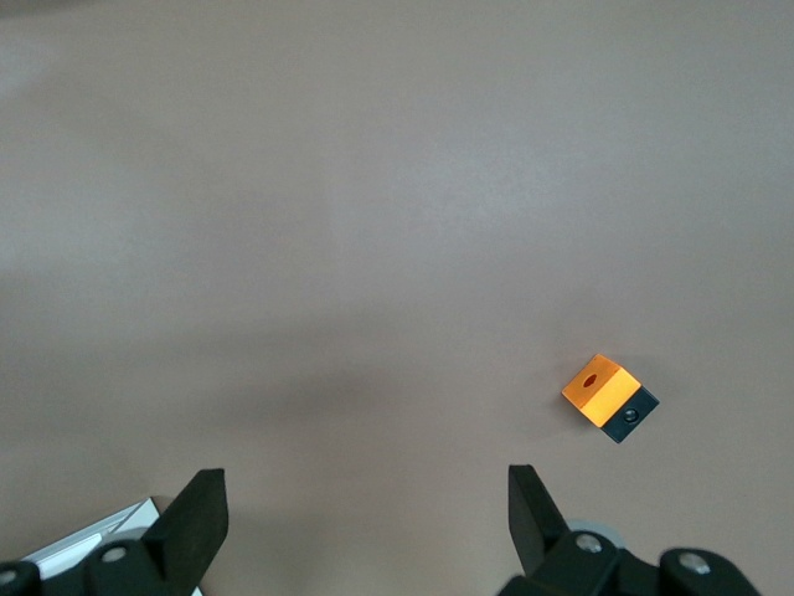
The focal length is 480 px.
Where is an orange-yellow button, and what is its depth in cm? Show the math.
Pixel: (602, 385)
Endpoints: (581, 410), (621, 367)
Apparent span = √((621 − 581)² + (410 − 367)²) = 59 px
Physical span ≈ 6.8 cm
Depth = focal length × physical span ÷ apparent span = 480 × 6.8 ÷ 59 = 55.3 cm
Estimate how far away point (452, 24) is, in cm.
58.3
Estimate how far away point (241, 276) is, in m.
0.629
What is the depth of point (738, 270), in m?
0.612
